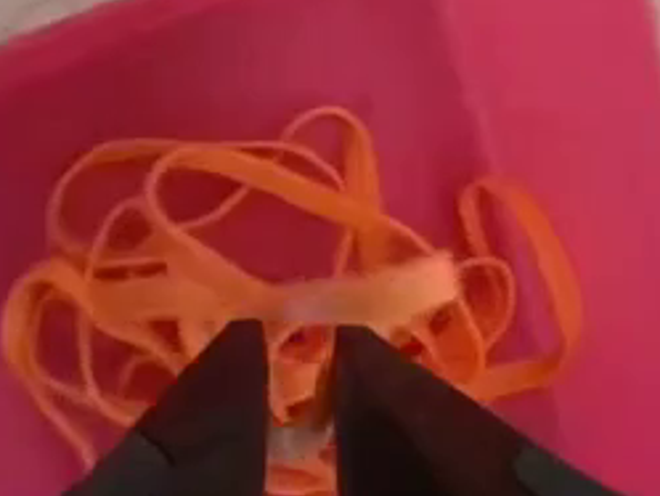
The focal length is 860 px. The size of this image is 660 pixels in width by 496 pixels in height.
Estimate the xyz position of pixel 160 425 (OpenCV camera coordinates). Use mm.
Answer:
(-15, 16, 75)

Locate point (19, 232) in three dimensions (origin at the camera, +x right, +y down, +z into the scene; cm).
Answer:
(-6.7, -0.3, 17.8)

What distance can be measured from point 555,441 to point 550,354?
2.9 cm

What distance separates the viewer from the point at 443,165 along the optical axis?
0.20m

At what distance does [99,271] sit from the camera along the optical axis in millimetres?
180

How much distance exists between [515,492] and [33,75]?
136 mm

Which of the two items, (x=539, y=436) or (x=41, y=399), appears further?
(x=539, y=436)

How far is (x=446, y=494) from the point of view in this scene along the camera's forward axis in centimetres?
7.0

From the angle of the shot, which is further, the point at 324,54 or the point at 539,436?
the point at 539,436

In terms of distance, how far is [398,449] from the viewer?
80 mm

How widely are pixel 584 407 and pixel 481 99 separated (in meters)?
0.08

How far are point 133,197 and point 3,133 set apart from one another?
3.0 centimetres

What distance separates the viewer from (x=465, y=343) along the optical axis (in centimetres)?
19.7

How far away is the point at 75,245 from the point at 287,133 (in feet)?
0.17

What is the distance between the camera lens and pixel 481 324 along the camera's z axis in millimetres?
202

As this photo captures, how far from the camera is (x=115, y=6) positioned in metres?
0.17

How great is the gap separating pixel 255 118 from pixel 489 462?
12.2cm

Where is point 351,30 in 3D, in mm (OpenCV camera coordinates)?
(4, -46, 181)

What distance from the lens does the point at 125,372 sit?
187 millimetres

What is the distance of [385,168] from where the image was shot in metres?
0.19
